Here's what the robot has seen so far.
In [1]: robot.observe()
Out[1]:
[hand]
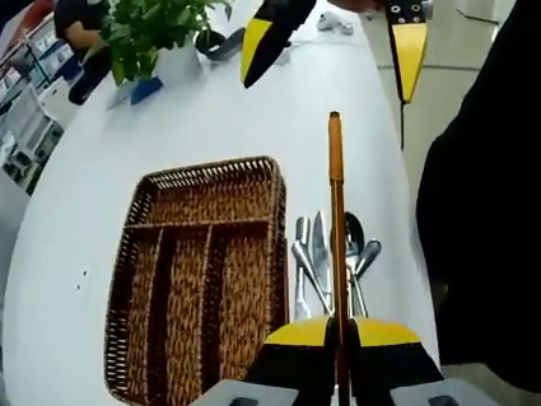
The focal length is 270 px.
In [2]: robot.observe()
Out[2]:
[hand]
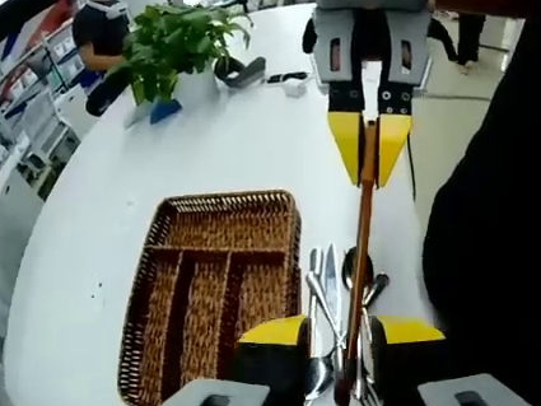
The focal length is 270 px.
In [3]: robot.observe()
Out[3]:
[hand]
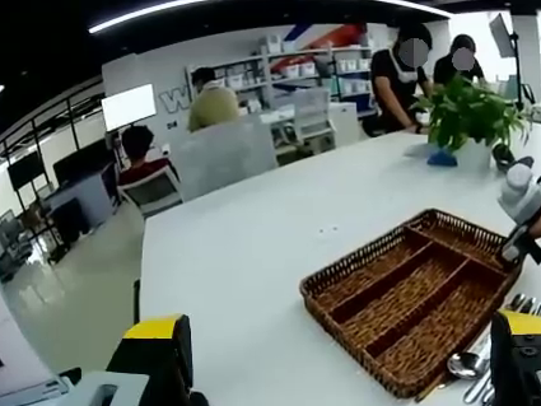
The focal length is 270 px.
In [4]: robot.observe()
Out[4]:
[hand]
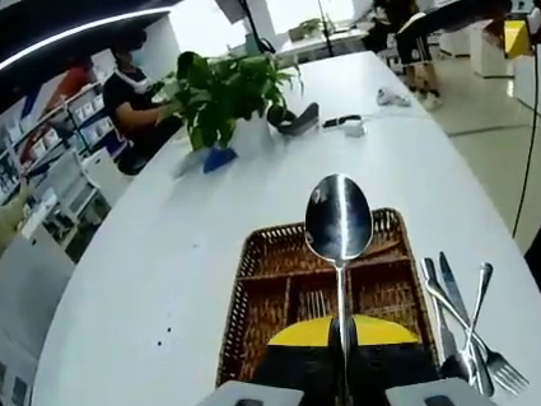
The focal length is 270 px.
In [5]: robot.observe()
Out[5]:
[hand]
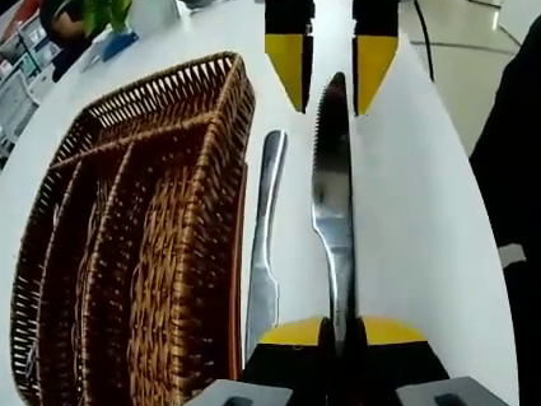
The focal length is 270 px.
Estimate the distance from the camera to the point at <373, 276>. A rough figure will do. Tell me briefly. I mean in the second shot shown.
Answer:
The point at <373, 276> is at a depth of 334 mm.
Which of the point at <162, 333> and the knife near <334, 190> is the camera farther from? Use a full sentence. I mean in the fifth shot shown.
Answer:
As for the point at <162, 333> and the knife near <334, 190>, the farther away is the point at <162, 333>.
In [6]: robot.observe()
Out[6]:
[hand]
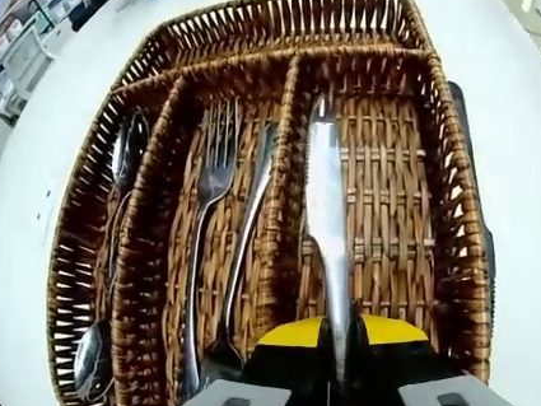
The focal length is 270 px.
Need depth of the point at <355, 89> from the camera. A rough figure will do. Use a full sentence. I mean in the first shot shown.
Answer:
The range from the camera to the point at <355, 89> is 484 mm.
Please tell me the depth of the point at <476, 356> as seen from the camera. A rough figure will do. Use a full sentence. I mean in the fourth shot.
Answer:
The image puts the point at <476, 356> at a depth of 207 mm.
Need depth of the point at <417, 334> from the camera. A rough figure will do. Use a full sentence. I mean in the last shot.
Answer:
The camera is separated from the point at <417, 334> by 79 mm.
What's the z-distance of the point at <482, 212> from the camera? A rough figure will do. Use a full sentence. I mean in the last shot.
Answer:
The image puts the point at <482, 212> at a depth of 123 mm.
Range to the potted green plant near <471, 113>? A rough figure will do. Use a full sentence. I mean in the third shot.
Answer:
The potted green plant near <471, 113> appears at a camera distance of 607 mm.
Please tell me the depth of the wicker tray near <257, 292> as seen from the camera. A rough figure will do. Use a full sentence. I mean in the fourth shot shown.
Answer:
The estimated depth of the wicker tray near <257, 292> from the camera is 396 mm.
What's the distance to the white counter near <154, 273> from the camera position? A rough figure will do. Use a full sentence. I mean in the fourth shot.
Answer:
The white counter near <154, 273> is at a depth of 560 mm.
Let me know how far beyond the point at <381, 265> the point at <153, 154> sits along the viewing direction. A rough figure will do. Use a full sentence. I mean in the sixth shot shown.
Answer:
The depth gap between the point at <381, 265> and the farther point at <153, 154> is 23 mm.
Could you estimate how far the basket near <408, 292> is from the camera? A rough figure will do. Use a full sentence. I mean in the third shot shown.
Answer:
The camera is separated from the basket near <408, 292> by 390 mm.
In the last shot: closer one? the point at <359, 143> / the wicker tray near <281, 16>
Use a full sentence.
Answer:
When the point at <359, 143> and the wicker tray near <281, 16> are compared by distance to the camera, the closer is the point at <359, 143>.
